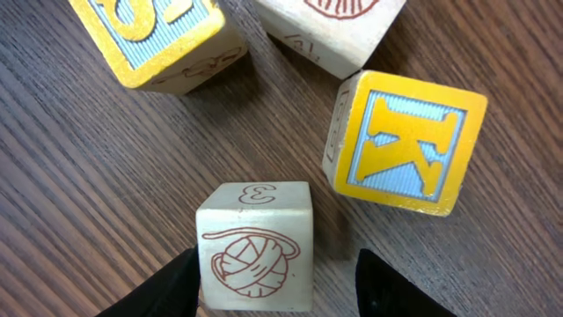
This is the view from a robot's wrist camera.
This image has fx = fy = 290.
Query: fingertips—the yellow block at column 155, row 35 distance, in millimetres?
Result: 75 mm.
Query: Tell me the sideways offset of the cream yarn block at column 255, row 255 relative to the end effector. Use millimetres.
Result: Left: 6 mm.
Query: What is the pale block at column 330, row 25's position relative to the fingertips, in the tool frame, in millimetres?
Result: Right: 12 mm, up: 71 mm and back: 2 mm.
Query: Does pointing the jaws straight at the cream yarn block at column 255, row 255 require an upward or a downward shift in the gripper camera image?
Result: Up.
